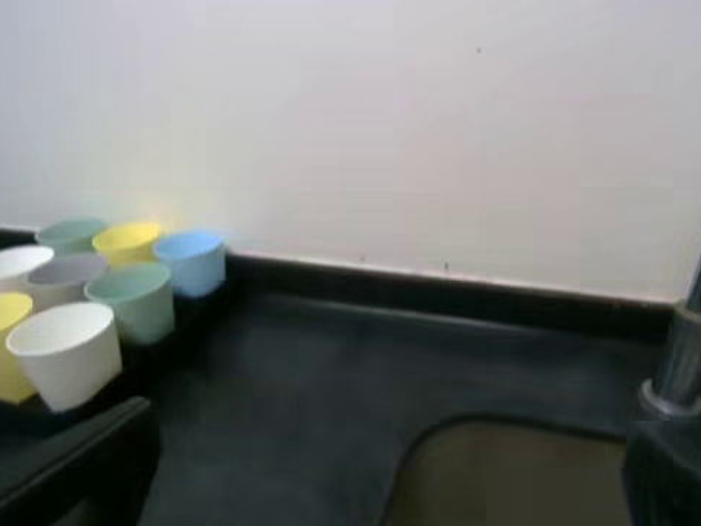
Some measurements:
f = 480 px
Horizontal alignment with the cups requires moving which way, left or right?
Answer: For the cups, it's left.
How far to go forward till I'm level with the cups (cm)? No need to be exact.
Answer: 22 centimeters.
